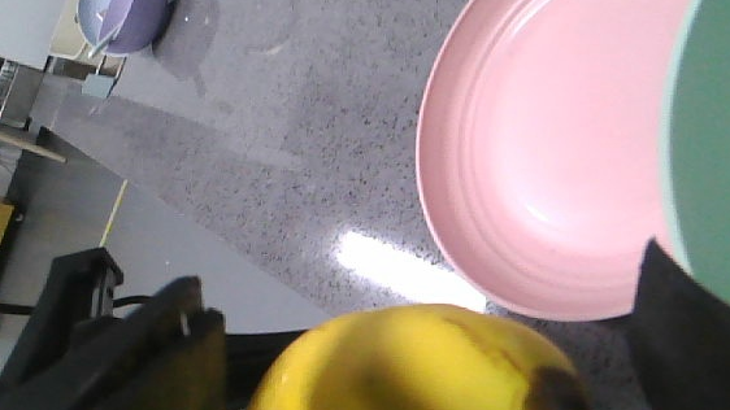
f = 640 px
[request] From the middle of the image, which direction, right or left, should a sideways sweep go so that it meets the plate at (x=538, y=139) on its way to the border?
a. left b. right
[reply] b
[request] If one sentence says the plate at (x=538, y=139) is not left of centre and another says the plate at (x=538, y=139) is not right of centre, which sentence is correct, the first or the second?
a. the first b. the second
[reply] a
